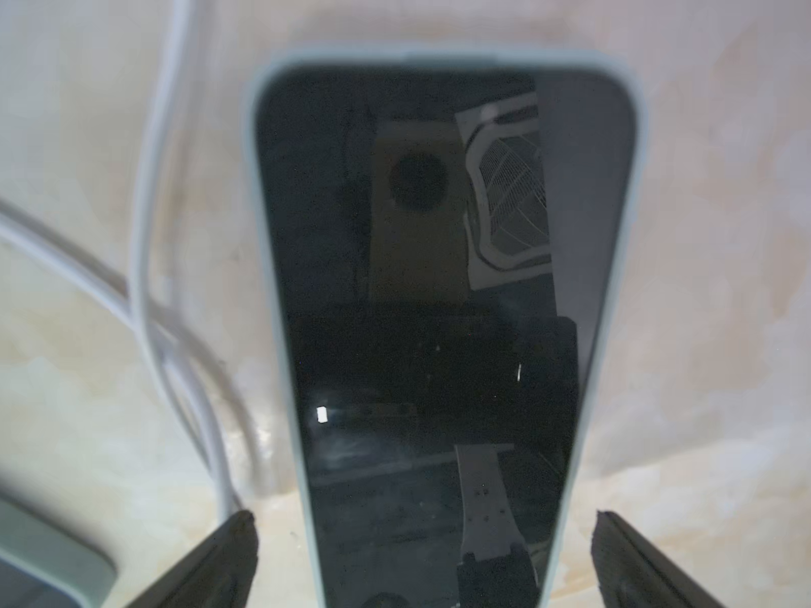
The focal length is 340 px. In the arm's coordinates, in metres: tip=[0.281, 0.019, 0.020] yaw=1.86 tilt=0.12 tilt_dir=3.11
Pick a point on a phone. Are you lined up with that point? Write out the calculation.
Phone: at (407, 345)
Spot straight below the gripper: (429, 503)
Gap right in the image ≈ -0.006 m
Gap up in the image ≈ 0.047 m
Image right, in the arm's axes = (cos(yaw), sin(yaw)) = (cos(1.86), sin(1.86)) = (-0.285, 0.958)
Image up, in the arm's axes = (-sin(yaw), cos(yaw)) = (-0.958, -0.285)
Move = gap right × image right + gap up × image up = -0.006 × (-0.285, 0.958) + 0.047 × (-0.958, -0.285) = (-0.043, -0.019) m
New position = tip + move = (0.281, 0.019) + (-0.043, -0.019) = (0.238, 0.000) m
Distance to move = √((-0.043)² + (-0.019)²) = 0.047 m
Lined up (within 0.02 m)? 0.047 ≥ 0.02, so no
